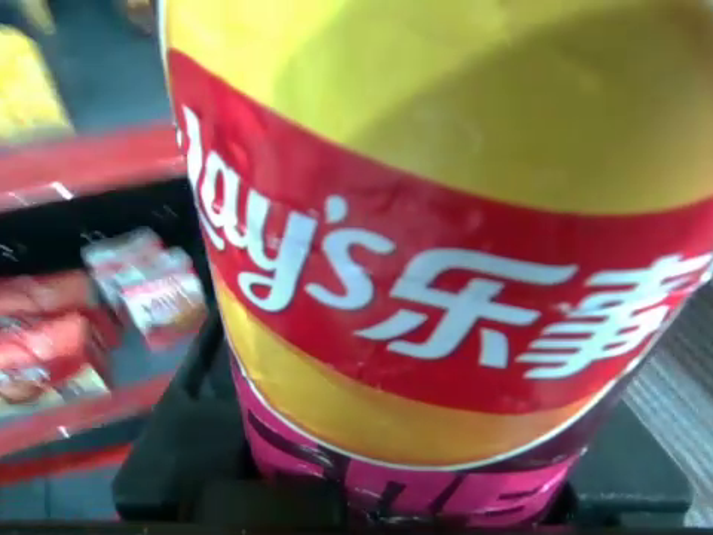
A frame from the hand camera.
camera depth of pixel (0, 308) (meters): 0.612
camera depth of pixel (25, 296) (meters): 0.625
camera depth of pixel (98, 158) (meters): 0.401
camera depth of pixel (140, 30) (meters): 0.452
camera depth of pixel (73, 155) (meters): 0.392
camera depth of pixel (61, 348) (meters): 0.597
